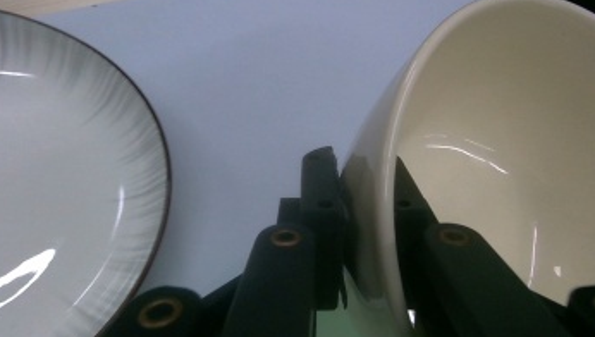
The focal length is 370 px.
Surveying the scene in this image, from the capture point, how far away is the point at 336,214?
0.247 ft

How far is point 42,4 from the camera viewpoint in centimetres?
25.1

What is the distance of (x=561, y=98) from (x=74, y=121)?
0.214m

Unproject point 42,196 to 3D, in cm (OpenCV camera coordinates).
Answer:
(-12.0, 1.3, 18.1)

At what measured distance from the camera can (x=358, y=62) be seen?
0.298 metres

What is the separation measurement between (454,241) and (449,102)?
73 mm

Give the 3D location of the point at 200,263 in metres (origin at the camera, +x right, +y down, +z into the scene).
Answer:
(-0.050, 0.049, 0.196)

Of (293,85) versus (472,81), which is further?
(293,85)

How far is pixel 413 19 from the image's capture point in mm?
348

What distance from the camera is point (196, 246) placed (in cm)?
19.9

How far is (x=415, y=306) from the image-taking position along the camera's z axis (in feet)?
0.219

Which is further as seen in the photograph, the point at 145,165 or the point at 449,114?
the point at 145,165

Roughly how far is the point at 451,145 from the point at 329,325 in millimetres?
119

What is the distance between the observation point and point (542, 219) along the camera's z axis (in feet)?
0.414

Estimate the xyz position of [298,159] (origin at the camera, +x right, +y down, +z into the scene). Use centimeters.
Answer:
(0.1, -0.6, 24.2)

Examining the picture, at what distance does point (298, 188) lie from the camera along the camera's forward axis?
23.3 cm

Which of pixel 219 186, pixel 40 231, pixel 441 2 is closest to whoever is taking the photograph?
pixel 40 231

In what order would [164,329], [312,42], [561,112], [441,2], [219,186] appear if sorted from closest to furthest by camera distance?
1. [164,329]
2. [561,112]
3. [219,186]
4. [312,42]
5. [441,2]

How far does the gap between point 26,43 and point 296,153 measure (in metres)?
0.155

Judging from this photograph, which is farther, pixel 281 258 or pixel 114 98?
pixel 114 98

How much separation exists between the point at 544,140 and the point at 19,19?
23.9 centimetres

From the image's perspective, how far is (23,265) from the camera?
0.168 m
